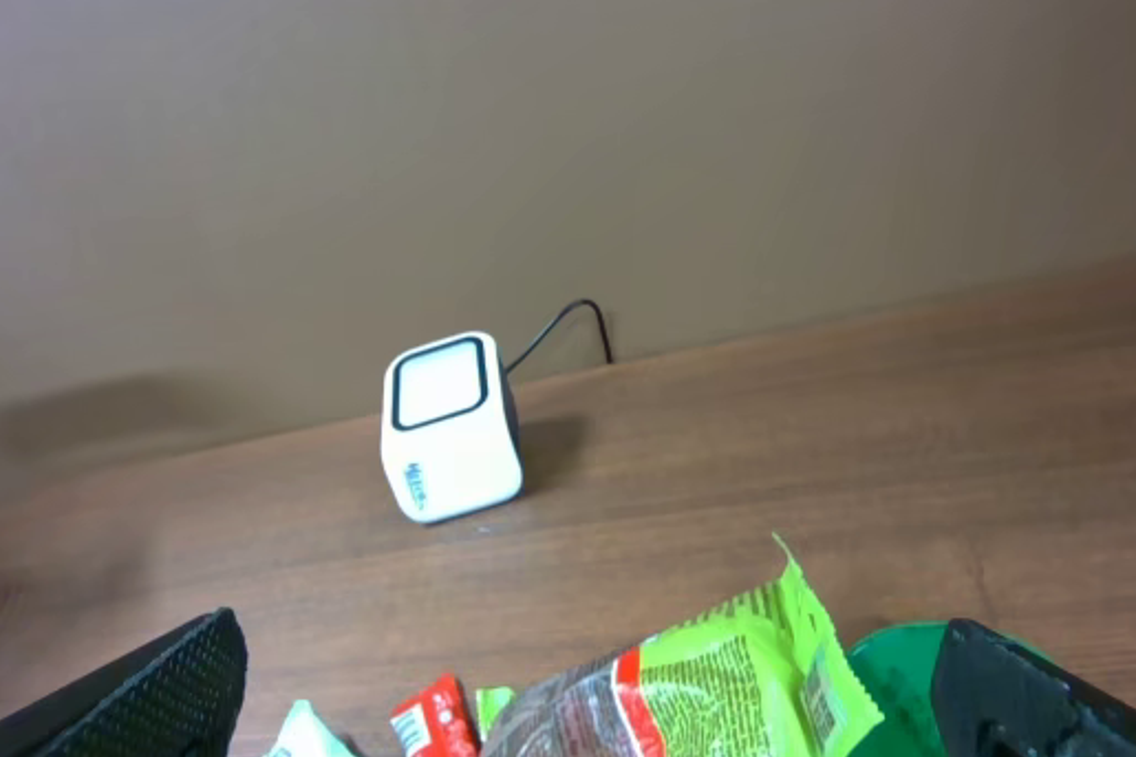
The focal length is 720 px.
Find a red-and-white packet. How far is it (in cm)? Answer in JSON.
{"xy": [431, 722], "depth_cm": 33.0}
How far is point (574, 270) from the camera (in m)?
0.610
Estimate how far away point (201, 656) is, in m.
0.085
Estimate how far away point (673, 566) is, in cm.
38.5
